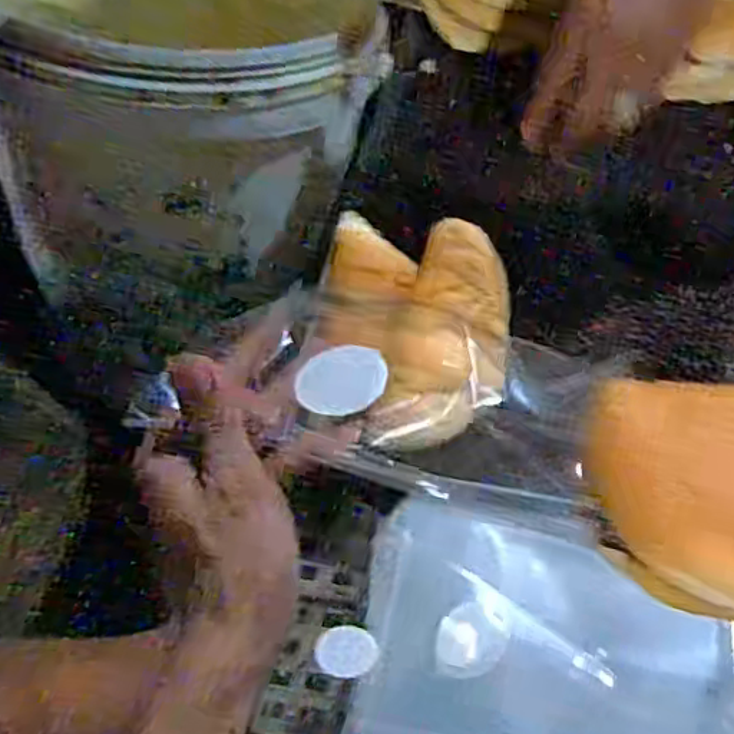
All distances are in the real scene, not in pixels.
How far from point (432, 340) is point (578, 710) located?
0.824 feet

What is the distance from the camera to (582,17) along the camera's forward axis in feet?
1.947

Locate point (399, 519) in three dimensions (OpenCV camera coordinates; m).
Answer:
(0.024, 0.099, 0.521)

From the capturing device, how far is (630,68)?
1.965 ft

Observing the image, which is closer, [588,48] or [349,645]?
[349,645]

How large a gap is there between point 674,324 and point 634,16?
0.784 feet

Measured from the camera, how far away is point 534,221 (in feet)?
2.112

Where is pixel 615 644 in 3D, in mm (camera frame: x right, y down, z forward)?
(157, 175, 481)

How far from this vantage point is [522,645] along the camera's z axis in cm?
49.3

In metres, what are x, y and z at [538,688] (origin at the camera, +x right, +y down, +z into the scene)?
(0.107, 0.200, 0.483)

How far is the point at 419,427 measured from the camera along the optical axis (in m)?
0.535

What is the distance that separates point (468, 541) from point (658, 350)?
9.50 inches

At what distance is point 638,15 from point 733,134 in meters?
0.125

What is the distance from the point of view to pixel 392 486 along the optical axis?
0.528 meters

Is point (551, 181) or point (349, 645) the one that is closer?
point (349, 645)

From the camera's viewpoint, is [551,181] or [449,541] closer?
[449,541]

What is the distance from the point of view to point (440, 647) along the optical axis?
1.630ft

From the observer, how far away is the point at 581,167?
630 millimetres

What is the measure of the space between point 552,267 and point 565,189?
62mm

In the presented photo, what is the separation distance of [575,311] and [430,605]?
276mm

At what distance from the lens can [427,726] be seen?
0.482 meters
